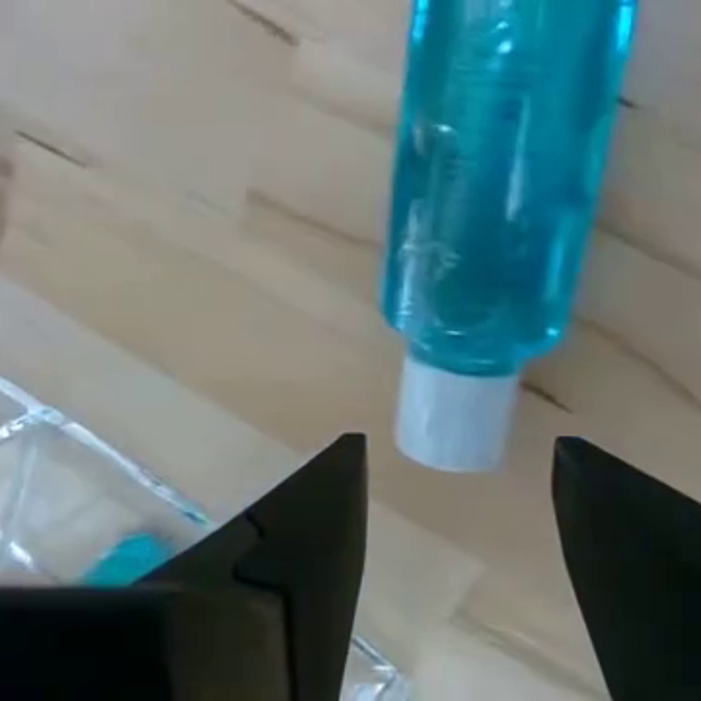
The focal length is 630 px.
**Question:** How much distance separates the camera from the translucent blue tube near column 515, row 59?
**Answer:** Looking through the camera, the translucent blue tube is about 98 mm away.

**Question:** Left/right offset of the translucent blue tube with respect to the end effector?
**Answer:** Seen from the wrist camera, the translucent blue tube is offset from the fingertips by 7 mm right.

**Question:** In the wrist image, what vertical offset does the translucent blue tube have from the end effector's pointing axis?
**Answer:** The up/down move of the end effector in its own frame that lines it up with the translucent blue tube is 64 mm up.

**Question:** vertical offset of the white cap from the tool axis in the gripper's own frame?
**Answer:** Viewed through the wrist-mounted camera, the white cap is displaced vertically from the gripper's boresight by 4 mm up.

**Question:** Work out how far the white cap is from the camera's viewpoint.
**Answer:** Looking through the camera, the white cap is about 119 mm away.

